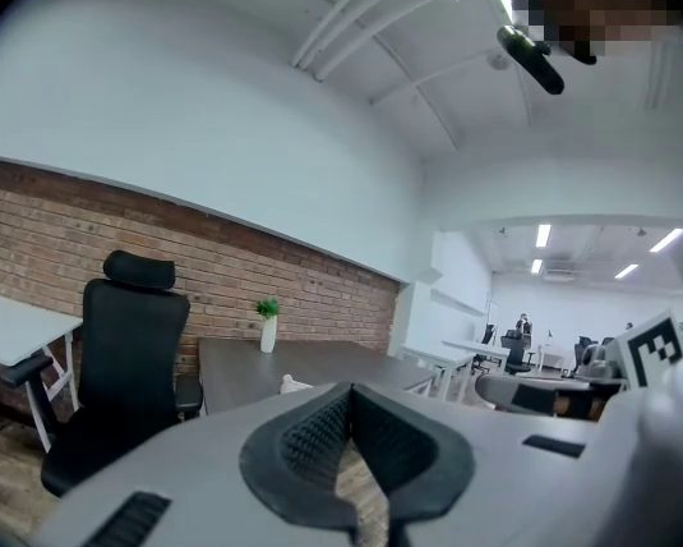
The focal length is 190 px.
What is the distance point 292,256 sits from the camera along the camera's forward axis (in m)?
1.35

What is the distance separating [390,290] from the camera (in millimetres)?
2094

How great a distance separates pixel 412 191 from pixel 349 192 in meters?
1.09

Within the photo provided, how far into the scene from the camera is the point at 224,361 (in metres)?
0.72

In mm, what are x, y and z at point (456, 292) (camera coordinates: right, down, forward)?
(2154, 327, 3266)

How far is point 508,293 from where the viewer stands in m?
5.01

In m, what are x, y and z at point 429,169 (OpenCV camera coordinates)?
(1.194, -1.455, 2.359)

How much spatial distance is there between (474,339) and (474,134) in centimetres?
549.1

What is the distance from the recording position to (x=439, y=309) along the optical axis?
10.086ft

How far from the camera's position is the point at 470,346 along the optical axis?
2.42 meters

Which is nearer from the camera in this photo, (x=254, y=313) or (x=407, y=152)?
(x=254, y=313)

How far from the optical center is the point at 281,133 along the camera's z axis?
1.12 m

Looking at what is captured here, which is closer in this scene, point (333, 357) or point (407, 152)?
point (333, 357)

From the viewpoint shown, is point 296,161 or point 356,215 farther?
point 356,215

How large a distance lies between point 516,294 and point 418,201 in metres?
5.53

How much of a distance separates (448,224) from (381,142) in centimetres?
116.7

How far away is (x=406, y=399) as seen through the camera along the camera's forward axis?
3.11 inches
